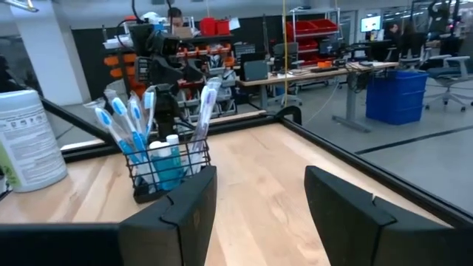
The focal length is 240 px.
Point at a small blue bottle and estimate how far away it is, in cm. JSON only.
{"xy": [161, 154], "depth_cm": 43.1}
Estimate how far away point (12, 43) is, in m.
4.203
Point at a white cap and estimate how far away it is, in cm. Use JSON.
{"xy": [173, 137], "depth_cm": 45.9}
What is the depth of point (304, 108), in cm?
403.2
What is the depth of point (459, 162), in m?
1.953
